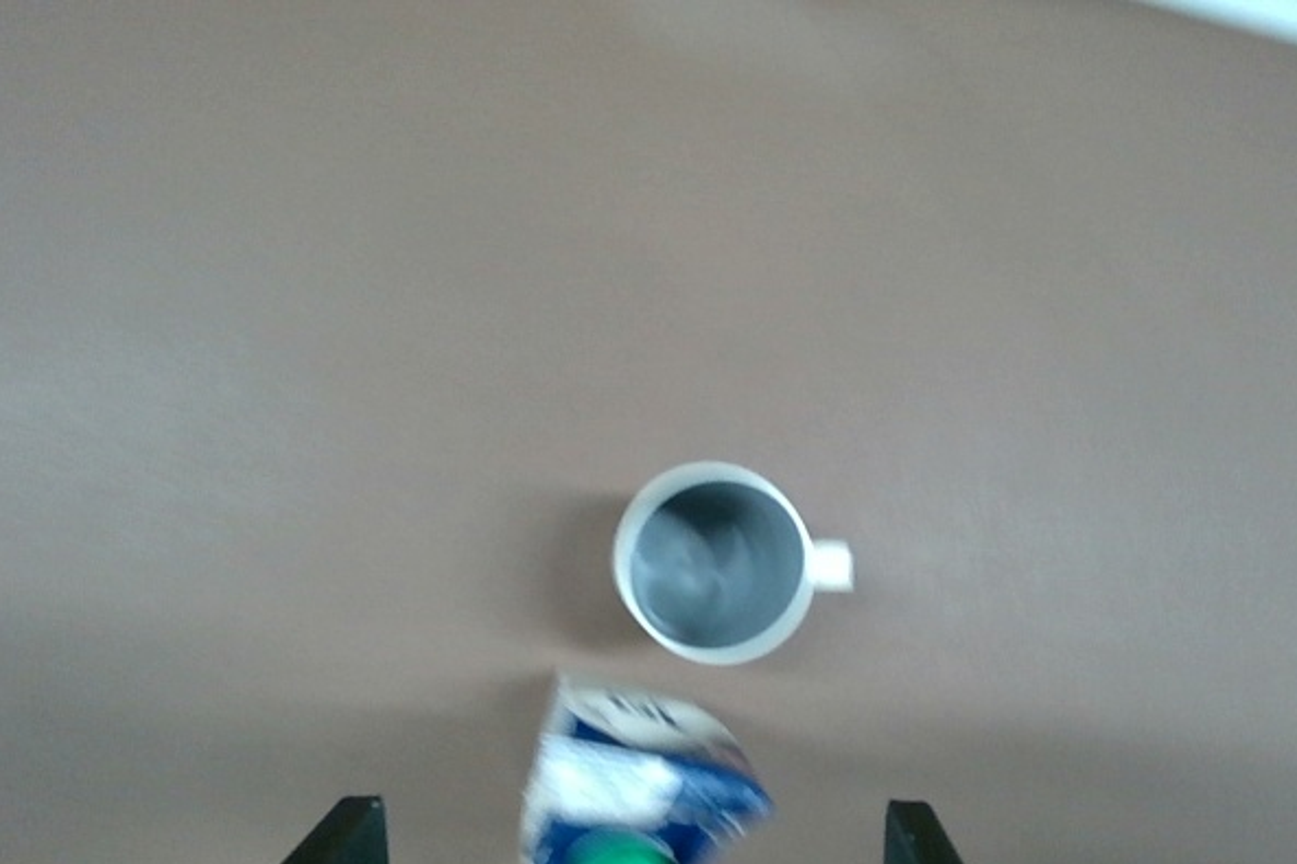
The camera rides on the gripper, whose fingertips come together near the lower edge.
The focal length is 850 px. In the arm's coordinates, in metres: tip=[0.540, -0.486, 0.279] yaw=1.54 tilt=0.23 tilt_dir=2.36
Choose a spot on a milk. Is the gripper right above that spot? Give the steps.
Milk: at (626, 856)
Spot straight below the gripper: (598, 732)
Error right in the picture ~ 0.008 m
Error up in the picture ~ -0.042 m
Picture right, in the arm's axes = (cos(yaw), sin(yaw)) = (cos(1.54), sin(1.54)) = (0.031, 1.000)
Picture up, in the arm's axes = (-sin(yaw), cos(yaw)) = (-1.000, 0.031)
Move = error right * picture right + error up * picture up = 0.008 * (0.031, 1.000) + (-0.042) * (-1.000, 0.031) = (0.042, 0.007) m
New position = tip + move = (0.540, -0.486) + (0.042, 0.007) = (0.582, -0.479) m
Distance to move = sqrt(0.042**2 + 0.007**2) = 0.043 m
Lined up (within 0.02 m)? 0.043 >= 0.02, so no
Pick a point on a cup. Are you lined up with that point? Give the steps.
Cup: at (711, 565)
Spot straight below the gripper: (598, 732)
Error right in the picture ~ 0.065 m
Error up in the picture ~ 0.068 m
Picture right, in the arm's axes = (cos(yaw), sin(yaw)) = (cos(1.54), sin(1.54)) = (0.031, 1.000)
Picture up, in the arm's axes = (-sin(yaw), cos(yaw)) = (-1.000, 0.031)
Move = error right * picture right + error up * picture up = 0.065 * (0.031, 1.000) + 0.068 * (-1.000, 0.031) = (-0.066, 0.067) m
New position = tip + move = (0.540, -0.486) + (-0.066, 0.067) = (0.474, -0.419) m
Distance to move = sqrt((-0.066)**2 + 0.067**2) = 0.094 m
Lined up (within 0.02 m)? 0.094 >= 0.02, so no
